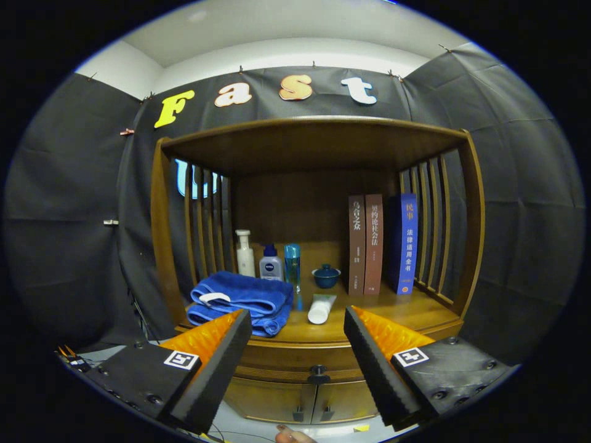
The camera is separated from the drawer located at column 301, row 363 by 241 mm.
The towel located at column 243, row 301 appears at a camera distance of 312 mm.
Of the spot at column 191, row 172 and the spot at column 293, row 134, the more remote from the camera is the spot at column 191, row 172.
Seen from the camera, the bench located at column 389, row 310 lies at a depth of 336 mm.
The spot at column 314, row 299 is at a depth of 401 mm.
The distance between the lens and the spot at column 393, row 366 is 56 mm.
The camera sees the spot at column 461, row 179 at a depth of 700 mm.
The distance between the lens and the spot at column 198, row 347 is 76 mm.
